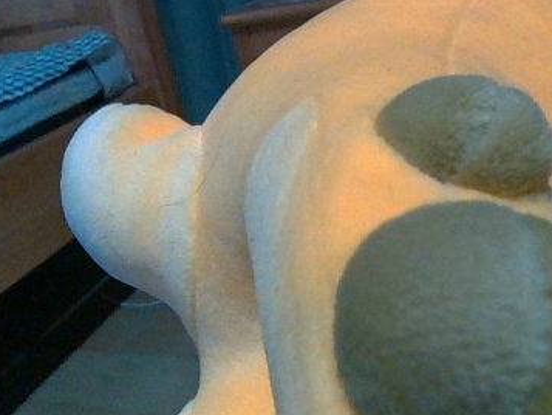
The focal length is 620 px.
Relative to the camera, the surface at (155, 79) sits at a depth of 109.4 cm.
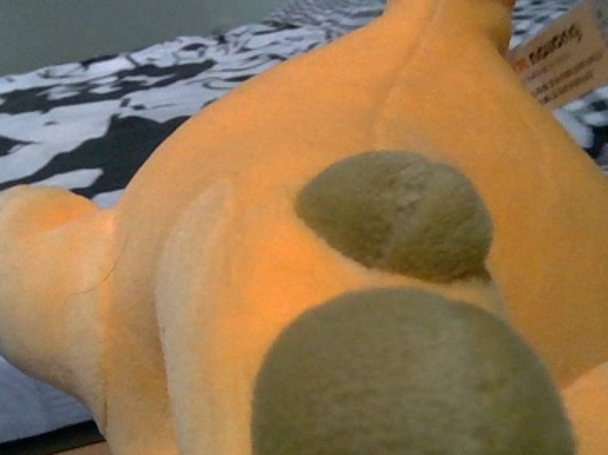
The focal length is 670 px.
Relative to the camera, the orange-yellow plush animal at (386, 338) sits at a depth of 5.6 cm.
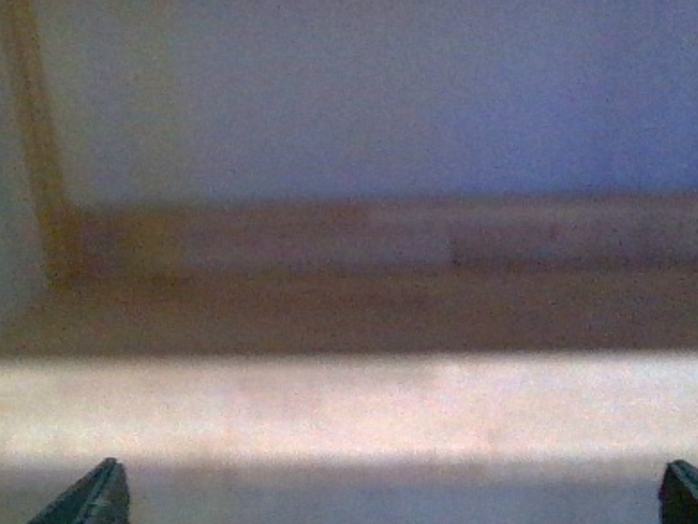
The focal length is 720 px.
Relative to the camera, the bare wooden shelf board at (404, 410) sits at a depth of 39.0 cm.
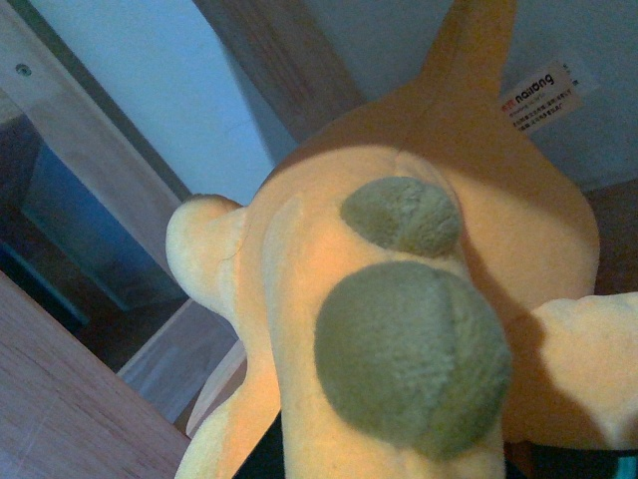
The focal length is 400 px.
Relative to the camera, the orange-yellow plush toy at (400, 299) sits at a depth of 5.4 cm.
